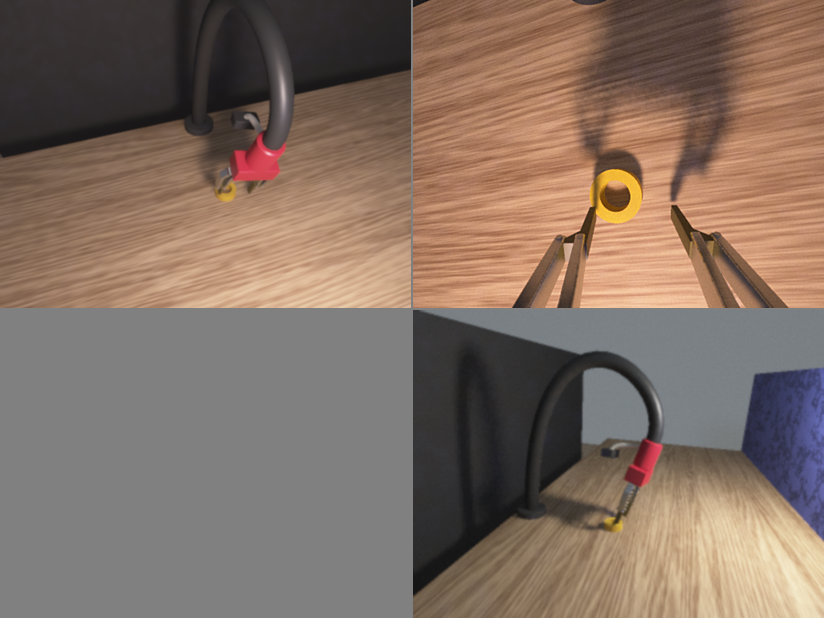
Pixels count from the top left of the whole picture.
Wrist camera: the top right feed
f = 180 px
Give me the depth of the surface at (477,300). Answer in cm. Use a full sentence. Looking through the camera, the surface at (477,300) is about 23.3 centimeters away.
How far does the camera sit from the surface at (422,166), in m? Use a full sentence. The estimated depth of the surface at (422,166) from the camera is 0.257 meters.
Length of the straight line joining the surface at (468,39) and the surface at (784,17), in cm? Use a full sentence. In the real scene, the surface at (468,39) and the surface at (784,17) are separated by 37.4 centimeters, point to point.
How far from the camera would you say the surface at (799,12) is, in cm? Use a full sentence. The surface at (799,12) appears at a camera distance of 17.2 centimeters.
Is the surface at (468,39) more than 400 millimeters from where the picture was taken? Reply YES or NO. NO.
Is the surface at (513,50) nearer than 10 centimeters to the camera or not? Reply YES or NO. NO.
